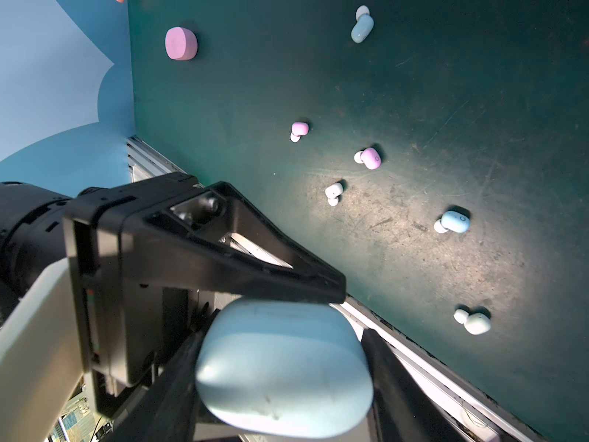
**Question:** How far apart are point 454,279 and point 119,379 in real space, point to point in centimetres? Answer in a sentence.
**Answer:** I'd say 28.3 centimetres.

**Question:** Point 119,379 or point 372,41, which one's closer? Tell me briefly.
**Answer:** Going with point 119,379.

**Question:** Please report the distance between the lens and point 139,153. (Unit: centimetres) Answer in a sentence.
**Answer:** I'd say 57.9 centimetres.

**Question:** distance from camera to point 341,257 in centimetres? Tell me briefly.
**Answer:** 33.5 centimetres from the camera.

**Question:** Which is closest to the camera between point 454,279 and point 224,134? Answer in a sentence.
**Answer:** Point 454,279 is closer to the camera.

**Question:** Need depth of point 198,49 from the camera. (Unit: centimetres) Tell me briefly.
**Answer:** 36.7 centimetres.

